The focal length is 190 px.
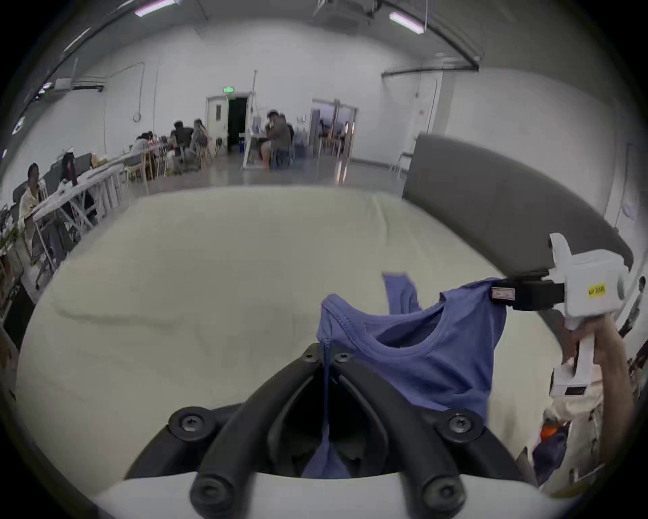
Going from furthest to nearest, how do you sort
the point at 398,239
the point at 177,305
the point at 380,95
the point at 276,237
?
1. the point at 380,95
2. the point at 398,239
3. the point at 276,237
4. the point at 177,305

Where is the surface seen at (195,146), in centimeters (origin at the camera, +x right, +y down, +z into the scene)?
(-276.5, -243.3, 304.7)

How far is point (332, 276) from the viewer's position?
0.494 metres

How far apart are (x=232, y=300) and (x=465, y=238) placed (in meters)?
1.087

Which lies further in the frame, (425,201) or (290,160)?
(290,160)

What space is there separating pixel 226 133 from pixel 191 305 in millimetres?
6847

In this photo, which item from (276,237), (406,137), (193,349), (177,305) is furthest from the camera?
(406,137)

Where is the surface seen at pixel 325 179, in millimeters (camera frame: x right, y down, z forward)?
(15, -1626, 3647)

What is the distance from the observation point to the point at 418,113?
5.591 m

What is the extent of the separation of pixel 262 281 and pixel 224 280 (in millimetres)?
95

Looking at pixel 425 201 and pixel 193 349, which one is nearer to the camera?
pixel 193 349

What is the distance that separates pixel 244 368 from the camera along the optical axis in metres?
0.272

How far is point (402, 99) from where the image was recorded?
5.444m

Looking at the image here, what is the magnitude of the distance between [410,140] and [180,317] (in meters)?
8.776

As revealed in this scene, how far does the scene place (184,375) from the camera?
230mm

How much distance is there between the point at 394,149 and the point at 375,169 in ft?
5.959

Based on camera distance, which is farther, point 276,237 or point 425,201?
point 425,201

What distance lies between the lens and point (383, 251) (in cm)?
63.3

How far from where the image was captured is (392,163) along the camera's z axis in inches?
284.62

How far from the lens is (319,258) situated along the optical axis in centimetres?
54.8

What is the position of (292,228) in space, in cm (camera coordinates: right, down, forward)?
(-11.4, -11.4, 67.2)

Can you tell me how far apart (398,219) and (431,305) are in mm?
569

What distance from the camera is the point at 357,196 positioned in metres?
1.111
